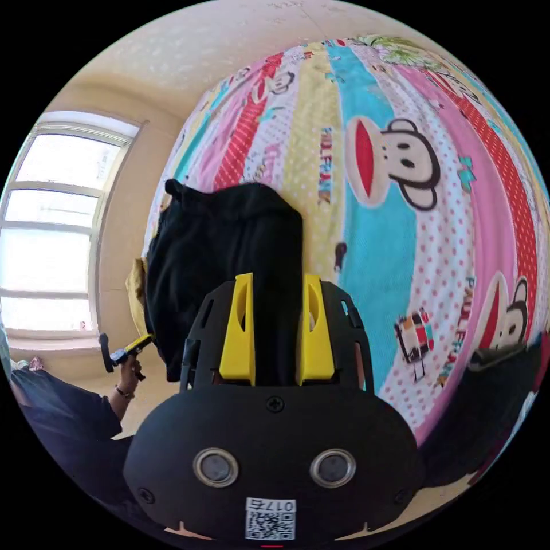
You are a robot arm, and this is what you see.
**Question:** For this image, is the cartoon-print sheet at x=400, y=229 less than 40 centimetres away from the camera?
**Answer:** Yes

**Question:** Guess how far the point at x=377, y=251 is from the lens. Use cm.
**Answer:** 19.7 centimetres

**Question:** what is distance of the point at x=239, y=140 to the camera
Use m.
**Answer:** 0.357 metres

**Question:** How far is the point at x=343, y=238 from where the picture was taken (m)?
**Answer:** 0.222 metres

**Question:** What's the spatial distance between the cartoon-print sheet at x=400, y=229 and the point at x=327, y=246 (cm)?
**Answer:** 11.4 centimetres

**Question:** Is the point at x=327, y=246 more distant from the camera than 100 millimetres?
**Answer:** Yes

